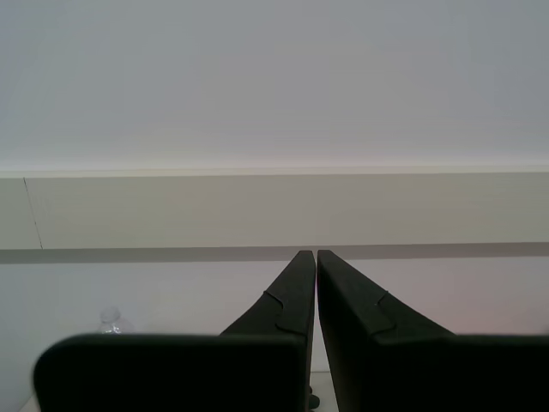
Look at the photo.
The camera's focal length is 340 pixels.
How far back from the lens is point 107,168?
~49.2 centimetres
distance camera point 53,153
~48.2 centimetres
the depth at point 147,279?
~56.0 centimetres
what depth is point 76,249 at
~53.6 centimetres
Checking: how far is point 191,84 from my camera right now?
~45.3 centimetres
